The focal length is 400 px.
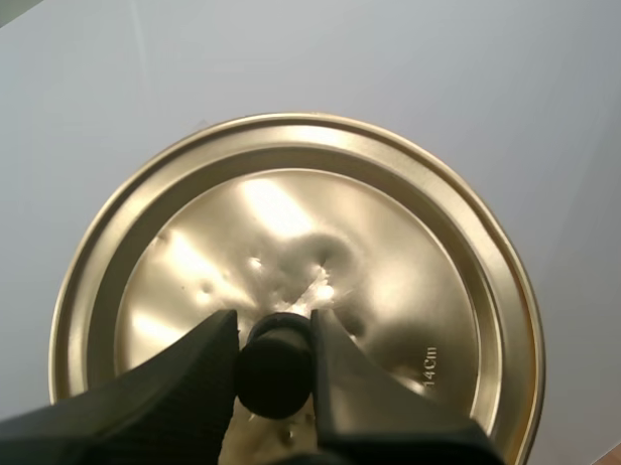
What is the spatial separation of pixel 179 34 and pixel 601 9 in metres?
0.436

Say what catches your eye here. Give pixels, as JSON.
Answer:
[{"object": "lid", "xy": [390, 240]}]

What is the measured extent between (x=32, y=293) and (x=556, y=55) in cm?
61.5

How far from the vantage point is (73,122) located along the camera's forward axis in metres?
0.418

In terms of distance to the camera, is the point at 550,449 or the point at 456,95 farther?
the point at 550,449

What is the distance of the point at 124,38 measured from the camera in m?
0.408

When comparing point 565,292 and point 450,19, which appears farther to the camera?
point 565,292

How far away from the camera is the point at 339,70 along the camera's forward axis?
385mm

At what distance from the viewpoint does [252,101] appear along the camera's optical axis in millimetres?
401

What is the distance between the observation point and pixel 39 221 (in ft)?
1.402

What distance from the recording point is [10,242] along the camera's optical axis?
1.418ft

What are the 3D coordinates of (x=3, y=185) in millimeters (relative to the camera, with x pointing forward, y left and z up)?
(426, 334, 51)

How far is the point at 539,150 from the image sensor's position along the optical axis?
16.32 inches

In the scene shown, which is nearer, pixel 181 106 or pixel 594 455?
pixel 181 106

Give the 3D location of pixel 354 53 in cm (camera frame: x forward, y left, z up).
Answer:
(38.0, -4.3, 17.6)

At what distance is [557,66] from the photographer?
39.8 cm

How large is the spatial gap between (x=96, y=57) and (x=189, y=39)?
0.335 feet

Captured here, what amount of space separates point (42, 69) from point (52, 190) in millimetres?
130
